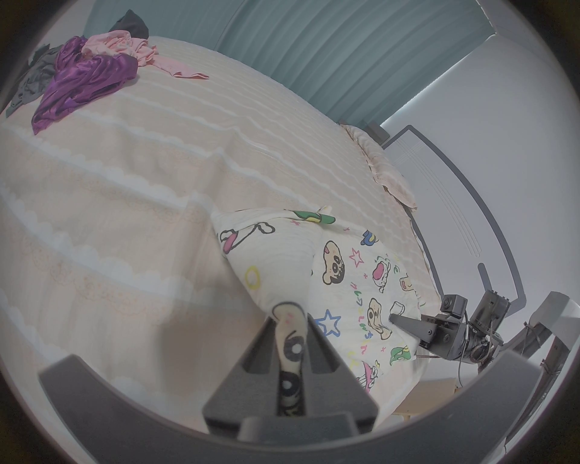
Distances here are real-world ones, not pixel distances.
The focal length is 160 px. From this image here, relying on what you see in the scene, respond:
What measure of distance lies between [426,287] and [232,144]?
0.773 meters

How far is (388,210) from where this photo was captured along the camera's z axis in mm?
549

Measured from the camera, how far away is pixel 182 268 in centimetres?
10.2

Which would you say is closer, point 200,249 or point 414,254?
point 200,249

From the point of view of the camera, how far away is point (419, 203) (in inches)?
32.12

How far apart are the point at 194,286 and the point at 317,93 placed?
5.155 feet

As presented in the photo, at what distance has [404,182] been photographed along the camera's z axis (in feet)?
2.525

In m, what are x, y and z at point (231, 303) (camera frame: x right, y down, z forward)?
(-0.044, 0.054, 0.108)

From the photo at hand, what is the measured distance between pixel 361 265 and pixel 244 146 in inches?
9.21

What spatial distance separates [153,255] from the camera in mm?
93

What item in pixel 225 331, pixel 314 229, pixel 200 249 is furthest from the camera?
pixel 314 229

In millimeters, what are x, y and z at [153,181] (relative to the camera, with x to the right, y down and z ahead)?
(-128, -48, 116)

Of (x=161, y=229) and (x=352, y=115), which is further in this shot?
(x=352, y=115)

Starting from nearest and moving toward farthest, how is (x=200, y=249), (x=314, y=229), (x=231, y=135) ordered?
(x=200, y=249)
(x=314, y=229)
(x=231, y=135)

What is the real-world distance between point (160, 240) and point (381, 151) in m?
1.286

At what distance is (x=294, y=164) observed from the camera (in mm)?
276

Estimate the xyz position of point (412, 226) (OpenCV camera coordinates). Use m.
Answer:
(0.769, -0.037, 0.817)

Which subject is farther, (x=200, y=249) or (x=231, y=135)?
(x=231, y=135)

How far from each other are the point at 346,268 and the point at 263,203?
118mm

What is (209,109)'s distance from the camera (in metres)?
0.215

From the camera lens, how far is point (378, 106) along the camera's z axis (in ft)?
3.698

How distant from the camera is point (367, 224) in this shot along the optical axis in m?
0.347
